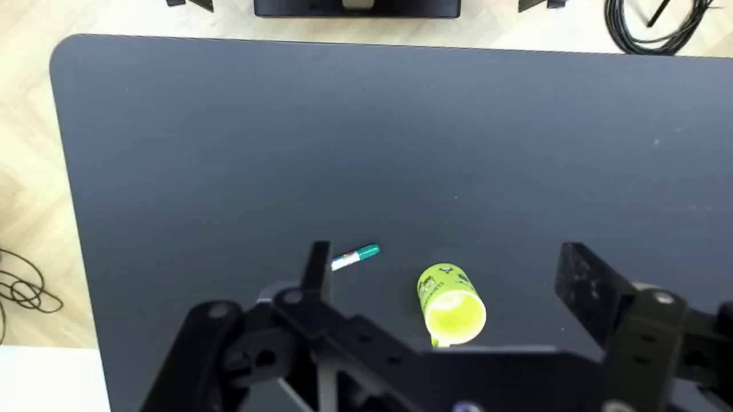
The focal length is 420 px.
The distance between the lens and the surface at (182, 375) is 9 cm.
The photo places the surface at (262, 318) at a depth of 11 cm.
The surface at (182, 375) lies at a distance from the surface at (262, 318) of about 3 cm.
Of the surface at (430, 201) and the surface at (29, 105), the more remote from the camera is the surface at (29, 105).
